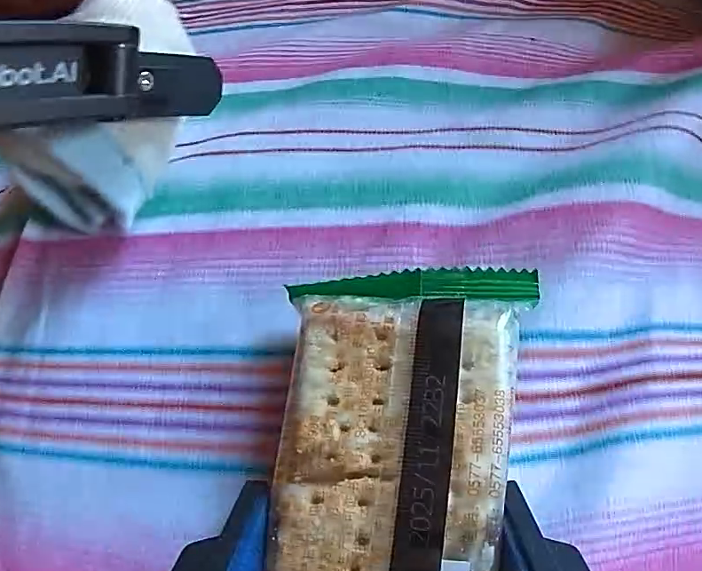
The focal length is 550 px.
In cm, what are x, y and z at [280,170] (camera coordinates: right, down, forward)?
(-2.2, -3.7, 16.9)

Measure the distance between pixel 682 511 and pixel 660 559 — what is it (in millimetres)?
14

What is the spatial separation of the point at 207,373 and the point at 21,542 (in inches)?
2.85

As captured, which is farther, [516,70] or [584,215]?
[516,70]

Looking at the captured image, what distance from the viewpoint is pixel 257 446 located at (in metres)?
0.127

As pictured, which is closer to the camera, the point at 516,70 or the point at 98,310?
the point at 98,310

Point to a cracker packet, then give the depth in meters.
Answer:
(390,495), 0.097 meters

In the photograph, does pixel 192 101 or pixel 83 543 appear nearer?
pixel 83 543

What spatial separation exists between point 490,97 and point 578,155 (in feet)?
0.126

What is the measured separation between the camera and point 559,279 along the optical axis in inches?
5.48

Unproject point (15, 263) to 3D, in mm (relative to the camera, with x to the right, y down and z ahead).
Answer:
(-114, -11, 161)

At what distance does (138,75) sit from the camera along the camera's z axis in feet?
0.387

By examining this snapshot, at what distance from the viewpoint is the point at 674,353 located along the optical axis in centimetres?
13.0

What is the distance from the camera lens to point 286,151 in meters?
0.173

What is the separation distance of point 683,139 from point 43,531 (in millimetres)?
227

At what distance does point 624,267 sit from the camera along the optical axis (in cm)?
14.1

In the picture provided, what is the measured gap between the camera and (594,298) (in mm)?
138

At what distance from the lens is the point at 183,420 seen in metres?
0.131
